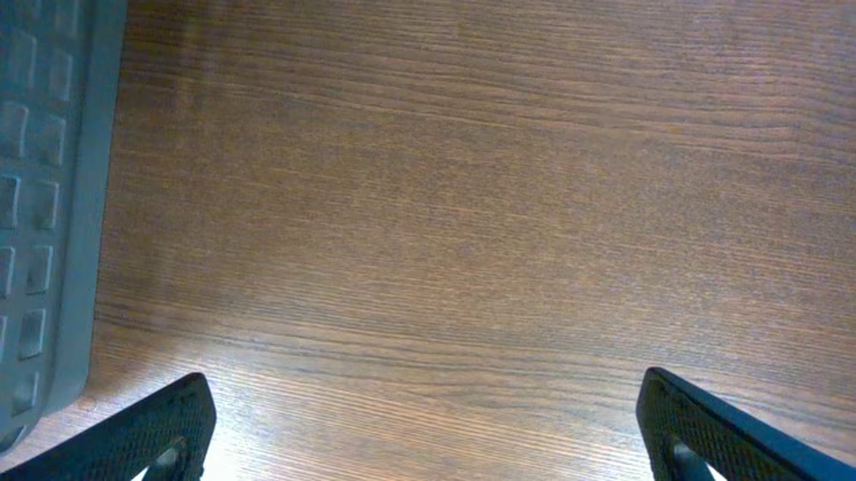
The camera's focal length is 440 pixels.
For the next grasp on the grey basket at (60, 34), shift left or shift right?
Left
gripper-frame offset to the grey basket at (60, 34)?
Left: 20.6 cm; up: 7.0 cm; forward: 19.7 cm
